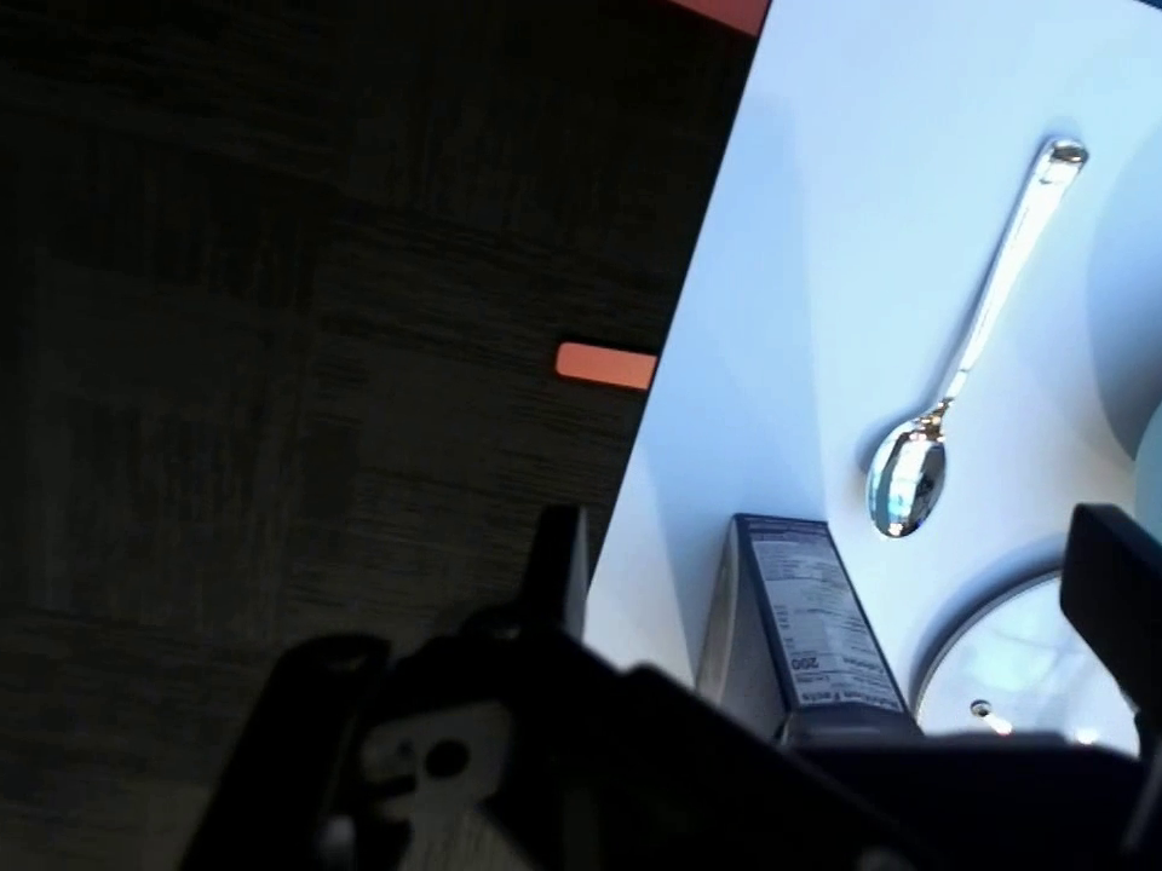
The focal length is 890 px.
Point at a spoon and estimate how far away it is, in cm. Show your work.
Position in the image: (908, 457)
Opposite edges: (879, 530), (1074, 141)
Size in the image = √((1074 − 879)² + (530 − 141)²) = 435 px
Physical size ≈ 17.6 cm
Depth = focal length × physical size ÷ size in the image = 890 × 17.6 ÷ 435 = 36.0 cm
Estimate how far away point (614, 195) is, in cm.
93.3
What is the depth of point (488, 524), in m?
1.09
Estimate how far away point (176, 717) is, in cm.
119.2
